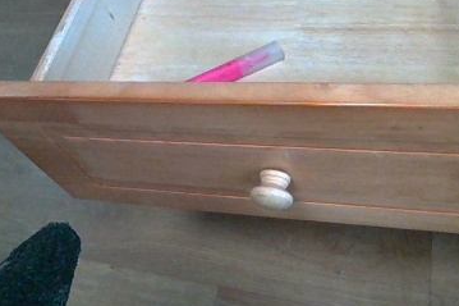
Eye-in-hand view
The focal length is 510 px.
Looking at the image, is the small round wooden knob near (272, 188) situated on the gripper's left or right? right
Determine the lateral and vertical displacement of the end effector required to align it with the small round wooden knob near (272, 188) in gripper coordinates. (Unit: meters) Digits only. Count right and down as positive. [0.021, 0.113]
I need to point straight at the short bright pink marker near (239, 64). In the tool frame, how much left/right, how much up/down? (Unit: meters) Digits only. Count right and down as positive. [0.004, 0.091]
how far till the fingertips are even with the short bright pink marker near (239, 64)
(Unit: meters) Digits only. 0.292
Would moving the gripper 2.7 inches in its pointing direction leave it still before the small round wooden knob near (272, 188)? yep
